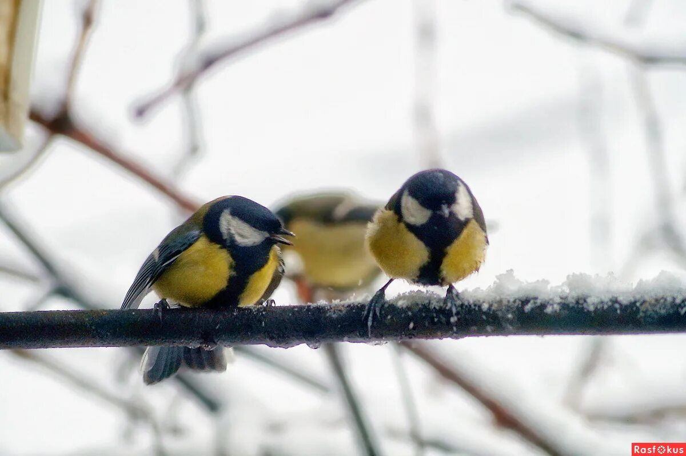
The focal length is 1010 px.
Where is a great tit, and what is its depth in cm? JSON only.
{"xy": [210, 273], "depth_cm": 54.1}
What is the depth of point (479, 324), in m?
0.434
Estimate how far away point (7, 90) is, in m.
0.587
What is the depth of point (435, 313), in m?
0.440
